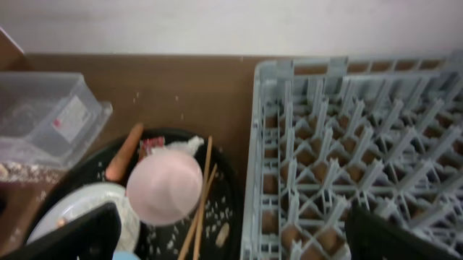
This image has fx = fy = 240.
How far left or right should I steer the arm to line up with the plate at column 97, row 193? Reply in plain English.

Something like 24.3 cm left.

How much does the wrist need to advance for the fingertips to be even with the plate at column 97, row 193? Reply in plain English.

26.4 cm more.

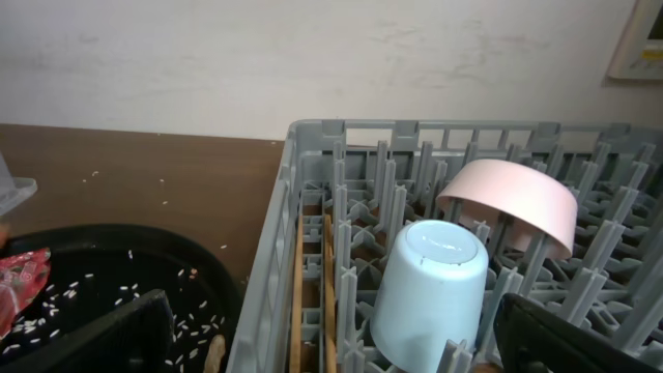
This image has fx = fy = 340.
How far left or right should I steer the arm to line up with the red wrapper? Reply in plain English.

Something like 29.9 cm left.

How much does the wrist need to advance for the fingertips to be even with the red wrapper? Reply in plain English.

19.1 cm more.

